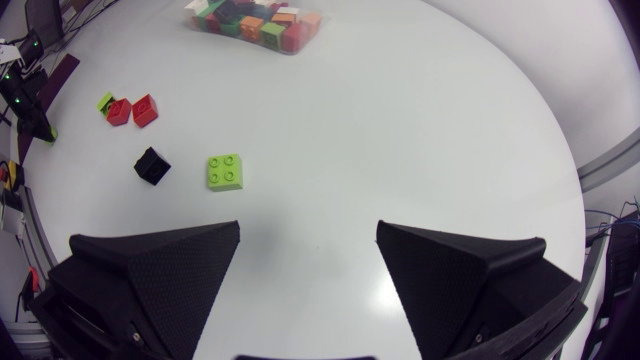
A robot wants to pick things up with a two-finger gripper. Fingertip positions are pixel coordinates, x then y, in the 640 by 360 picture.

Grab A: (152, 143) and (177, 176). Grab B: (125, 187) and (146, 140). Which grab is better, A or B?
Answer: A

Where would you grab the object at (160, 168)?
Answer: [[151, 203], [167, 138]]

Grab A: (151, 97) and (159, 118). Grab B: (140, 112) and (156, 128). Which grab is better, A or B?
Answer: A

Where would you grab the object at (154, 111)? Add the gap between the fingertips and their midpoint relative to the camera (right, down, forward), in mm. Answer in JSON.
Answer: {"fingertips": [[132, 123], [162, 102]], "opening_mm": 55, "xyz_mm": [-224, -76, 245]}

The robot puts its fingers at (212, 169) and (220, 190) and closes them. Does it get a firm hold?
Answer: No

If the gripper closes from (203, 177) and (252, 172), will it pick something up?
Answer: Yes

